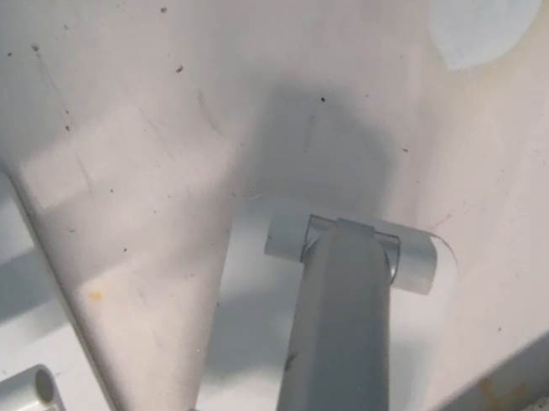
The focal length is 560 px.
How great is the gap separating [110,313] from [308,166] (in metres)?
0.083

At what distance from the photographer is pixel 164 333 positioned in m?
0.200

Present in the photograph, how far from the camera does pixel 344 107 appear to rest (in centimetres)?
18.6

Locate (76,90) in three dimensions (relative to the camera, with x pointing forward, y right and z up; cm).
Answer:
(18.1, -6.2, 3.4)

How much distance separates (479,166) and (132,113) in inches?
4.62

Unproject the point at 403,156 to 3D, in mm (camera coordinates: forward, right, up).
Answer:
(191, 44, 16)

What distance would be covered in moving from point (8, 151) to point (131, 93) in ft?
0.142

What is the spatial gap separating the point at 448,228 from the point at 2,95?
0.153m

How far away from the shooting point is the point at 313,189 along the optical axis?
0.629 ft

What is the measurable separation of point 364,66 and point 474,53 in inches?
1.47

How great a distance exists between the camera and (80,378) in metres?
0.194

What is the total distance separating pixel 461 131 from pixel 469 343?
73 millimetres

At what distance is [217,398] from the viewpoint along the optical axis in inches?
6.13

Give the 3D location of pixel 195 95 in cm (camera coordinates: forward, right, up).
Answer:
(18.3, -2.5, 3.4)

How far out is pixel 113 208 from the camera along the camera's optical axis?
0.190 metres

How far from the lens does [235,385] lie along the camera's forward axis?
15.5cm

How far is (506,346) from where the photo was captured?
208 mm

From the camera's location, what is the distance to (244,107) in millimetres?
185
